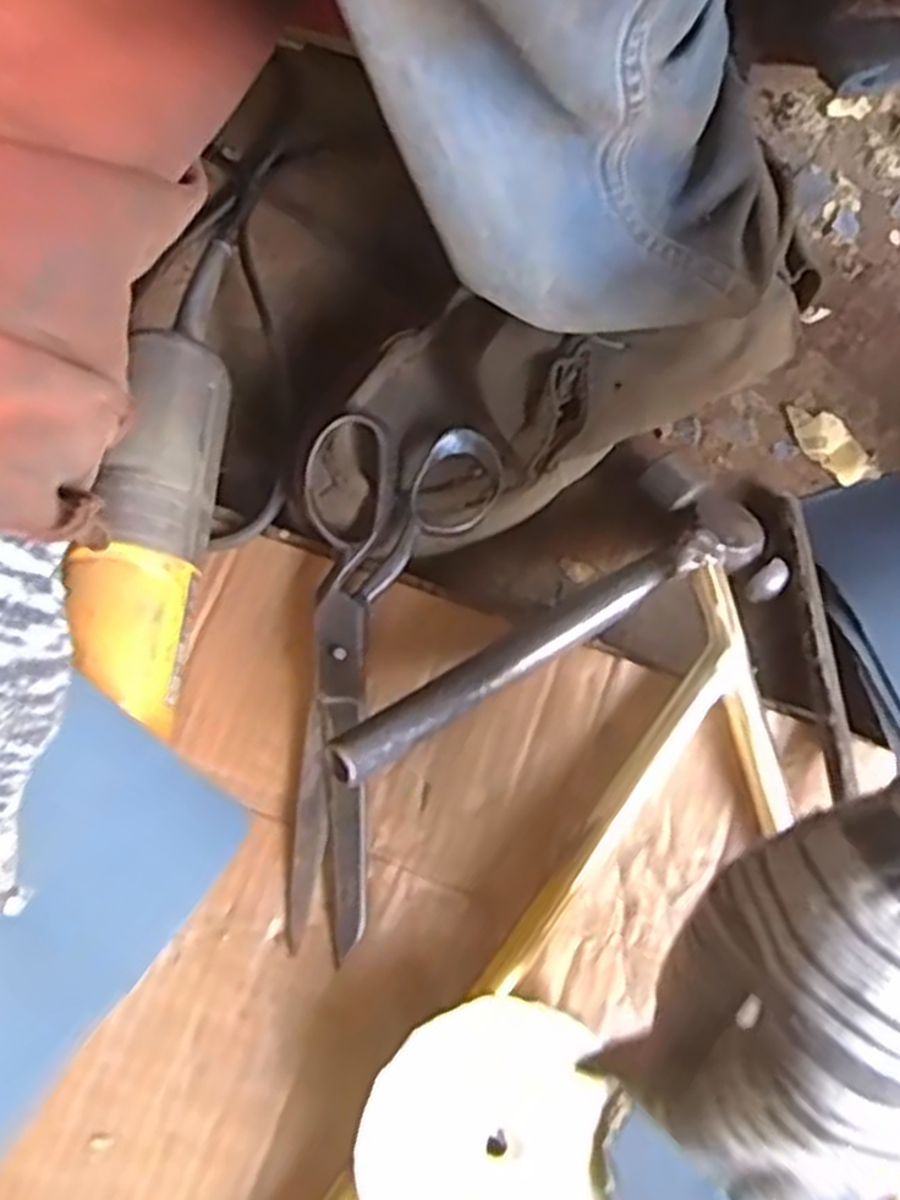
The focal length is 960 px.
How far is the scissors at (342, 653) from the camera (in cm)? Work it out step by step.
Edge pixels: (450, 429), (293, 949)
Physical span parallel to the image plane ~ 24.6 cm
Span in the image = sqrt((450 - 293)**2 + (949 - 429)**2) = 543 px
Distance = focal length * physical span / span in the image = 960 * 24.6 / 543 = 43.5 cm
